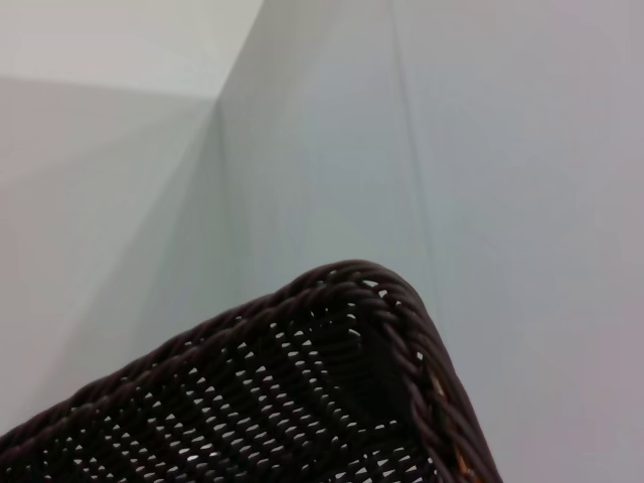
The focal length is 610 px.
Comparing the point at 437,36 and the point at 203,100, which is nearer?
the point at 437,36

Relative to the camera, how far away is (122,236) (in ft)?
3.402

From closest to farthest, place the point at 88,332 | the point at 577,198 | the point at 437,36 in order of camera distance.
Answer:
the point at 577,198 → the point at 437,36 → the point at 88,332

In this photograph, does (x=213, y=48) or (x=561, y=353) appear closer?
(x=561, y=353)

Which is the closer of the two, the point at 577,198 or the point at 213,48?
the point at 577,198

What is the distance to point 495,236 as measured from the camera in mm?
561

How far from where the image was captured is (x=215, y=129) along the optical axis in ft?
3.787

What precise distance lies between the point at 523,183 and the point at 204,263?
68.9cm

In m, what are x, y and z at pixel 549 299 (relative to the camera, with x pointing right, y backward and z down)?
(0.182, -0.505, 0.047)

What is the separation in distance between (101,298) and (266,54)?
1.617 feet

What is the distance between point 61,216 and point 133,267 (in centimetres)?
13.8

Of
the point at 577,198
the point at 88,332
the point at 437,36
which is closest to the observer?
the point at 577,198

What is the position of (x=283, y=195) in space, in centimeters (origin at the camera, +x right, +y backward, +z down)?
(-7.1, -94.6, -7.4)

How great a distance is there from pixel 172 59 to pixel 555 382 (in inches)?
34.88

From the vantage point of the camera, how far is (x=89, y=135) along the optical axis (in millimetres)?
1033

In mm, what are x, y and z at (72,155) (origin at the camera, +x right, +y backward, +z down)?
(-423, -1016, -145)

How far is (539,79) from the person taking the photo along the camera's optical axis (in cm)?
53.1

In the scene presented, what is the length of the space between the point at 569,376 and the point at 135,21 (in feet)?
3.067

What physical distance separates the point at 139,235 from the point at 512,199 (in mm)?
703

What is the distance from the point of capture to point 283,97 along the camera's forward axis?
976mm

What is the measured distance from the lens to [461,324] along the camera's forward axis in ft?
1.943

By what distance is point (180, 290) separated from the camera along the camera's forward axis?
1.067 m

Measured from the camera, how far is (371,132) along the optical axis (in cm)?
75.0
